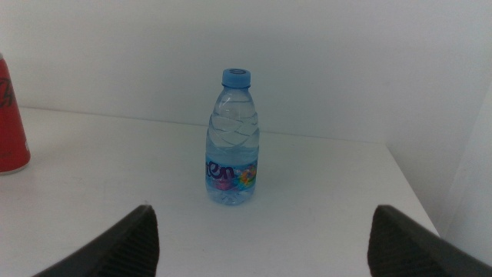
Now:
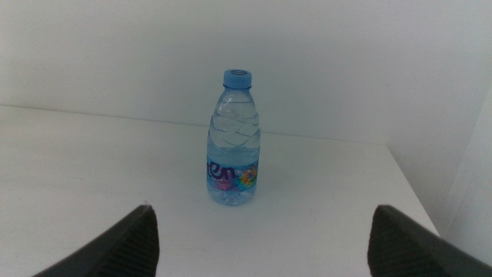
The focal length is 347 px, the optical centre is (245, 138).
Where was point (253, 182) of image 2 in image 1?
[252, 182]
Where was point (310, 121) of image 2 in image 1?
[310, 121]
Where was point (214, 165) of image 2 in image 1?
[212, 164]
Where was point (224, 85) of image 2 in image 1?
[223, 84]
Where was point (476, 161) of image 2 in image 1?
[475, 161]
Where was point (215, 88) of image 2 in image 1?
[214, 87]
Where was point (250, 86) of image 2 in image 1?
[249, 85]
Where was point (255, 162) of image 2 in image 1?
[254, 162]
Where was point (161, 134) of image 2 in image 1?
[160, 133]
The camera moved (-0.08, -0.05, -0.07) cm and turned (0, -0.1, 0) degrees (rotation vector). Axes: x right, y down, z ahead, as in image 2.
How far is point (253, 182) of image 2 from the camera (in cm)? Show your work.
In image 1: (252, 182)
Lens distortion: small
Without the rotation = (252, 182) rotated by (0, 0.1, 0) degrees = (253, 182)
Shift in x = 253 - 253 = 0 px, too small to triangulate
Depth by eye ~ 43.6 cm
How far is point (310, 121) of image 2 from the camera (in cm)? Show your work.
In image 1: (310, 121)
Lens distortion: small
Without the rotation = (310, 121) rotated by (0, 0.1, 0) degrees = (311, 121)
Shift in x = 311 - 310 = 1 px, too small to triangulate
Depth by eye ~ 65.7 cm
